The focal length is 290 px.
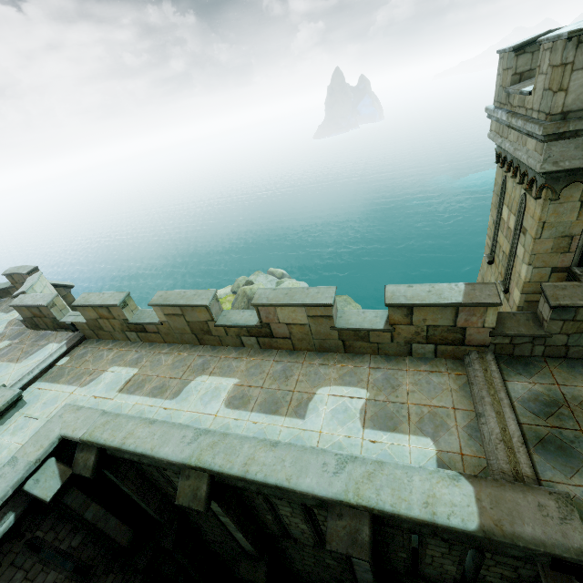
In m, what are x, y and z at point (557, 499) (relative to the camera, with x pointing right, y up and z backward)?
(3.86, -3.02, -4.23)

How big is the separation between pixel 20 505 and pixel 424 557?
9.03m

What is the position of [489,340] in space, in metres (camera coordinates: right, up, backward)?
(4.57, -1.12, -6.72)

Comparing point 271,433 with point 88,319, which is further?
point 88,319

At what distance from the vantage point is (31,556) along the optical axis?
7.04m

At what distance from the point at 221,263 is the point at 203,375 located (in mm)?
68961

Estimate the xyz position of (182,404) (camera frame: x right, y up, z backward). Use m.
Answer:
(-3.01, -3.11, -8.05)

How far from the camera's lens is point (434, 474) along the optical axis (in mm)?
4836

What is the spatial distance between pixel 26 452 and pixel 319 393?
725cm

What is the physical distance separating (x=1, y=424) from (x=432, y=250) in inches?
2639

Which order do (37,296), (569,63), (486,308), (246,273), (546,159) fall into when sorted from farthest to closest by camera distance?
(246,273), (37,296), (486,308), (546,159), (569,63)

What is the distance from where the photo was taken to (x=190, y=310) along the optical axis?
914cm

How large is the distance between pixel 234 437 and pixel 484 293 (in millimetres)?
6208

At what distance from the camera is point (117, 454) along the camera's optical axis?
7.28 m

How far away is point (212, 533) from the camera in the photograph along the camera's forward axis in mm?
9914

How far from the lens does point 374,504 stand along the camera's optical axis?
15.3 feet

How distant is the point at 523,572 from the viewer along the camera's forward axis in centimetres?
520

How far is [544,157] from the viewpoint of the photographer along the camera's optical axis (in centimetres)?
532

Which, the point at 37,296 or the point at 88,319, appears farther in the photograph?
the point at 37,296

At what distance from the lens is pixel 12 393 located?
9.15 m

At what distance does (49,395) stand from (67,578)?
5.01 metres

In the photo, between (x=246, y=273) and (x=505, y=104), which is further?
(x=246, y=273)

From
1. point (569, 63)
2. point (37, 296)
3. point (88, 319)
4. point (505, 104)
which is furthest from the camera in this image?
point (37, 296)
